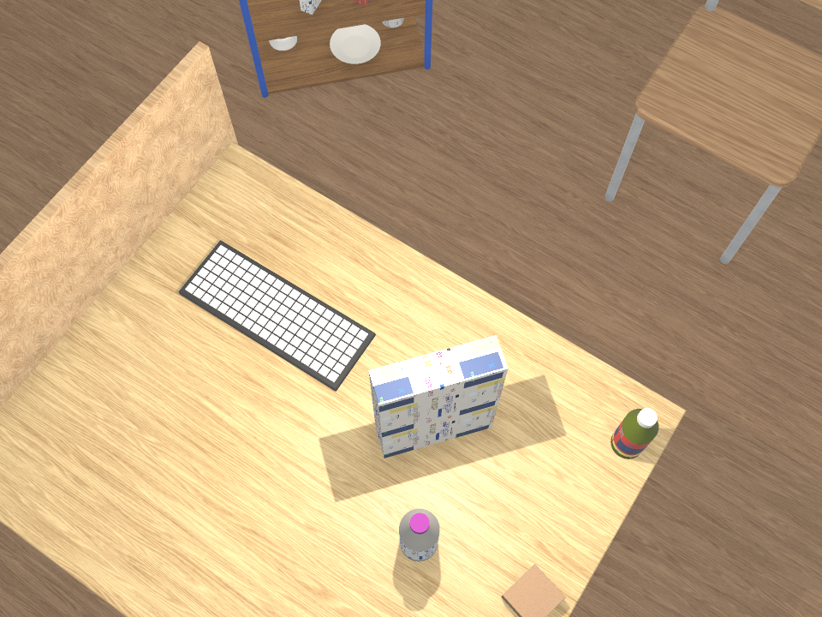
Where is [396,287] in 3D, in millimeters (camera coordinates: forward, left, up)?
(1777, 27, 40)

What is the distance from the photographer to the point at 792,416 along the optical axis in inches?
99.98

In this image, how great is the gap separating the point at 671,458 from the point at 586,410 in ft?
3.025

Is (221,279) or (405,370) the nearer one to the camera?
(405,370)

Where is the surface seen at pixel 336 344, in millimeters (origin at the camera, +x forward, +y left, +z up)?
(1716, 136, -67)

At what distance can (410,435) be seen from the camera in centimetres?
156.2

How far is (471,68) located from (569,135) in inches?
15.36

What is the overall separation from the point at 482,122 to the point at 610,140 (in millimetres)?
399

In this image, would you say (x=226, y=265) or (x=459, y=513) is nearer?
(x=459, y=513)

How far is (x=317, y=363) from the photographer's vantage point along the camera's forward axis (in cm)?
169.8

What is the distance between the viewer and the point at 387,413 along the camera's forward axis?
4.629ft

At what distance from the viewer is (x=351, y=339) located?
171.7cm

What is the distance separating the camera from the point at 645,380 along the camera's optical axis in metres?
2.579

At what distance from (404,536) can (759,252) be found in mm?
1716

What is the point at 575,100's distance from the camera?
9.667 ft

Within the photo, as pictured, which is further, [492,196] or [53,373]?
[492,196]

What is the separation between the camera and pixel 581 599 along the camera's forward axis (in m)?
2.351
